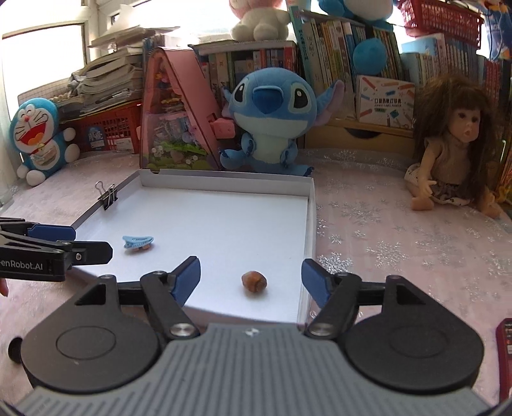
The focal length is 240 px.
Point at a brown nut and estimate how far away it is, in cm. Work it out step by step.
Position in the image: (253, 280)
Endpoints: (245, 273), (262, 290)
Apparent span = √((262 - 245)² + (290 - 273)²) = 24 px
Physical span ≈ 2.3 cm
Distance = focal length · physical span / apparent span = 240 · 2.3 / 24 = 23.0 cm
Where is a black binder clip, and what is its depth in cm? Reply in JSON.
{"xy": [109, 197], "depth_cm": 32.0}
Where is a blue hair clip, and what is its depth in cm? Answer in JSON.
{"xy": [134, 243], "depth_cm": 25.7}
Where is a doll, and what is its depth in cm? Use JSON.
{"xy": [441, 153], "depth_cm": 30.7}
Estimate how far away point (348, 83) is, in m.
0.433
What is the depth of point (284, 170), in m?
0.392
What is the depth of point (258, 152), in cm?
39.2
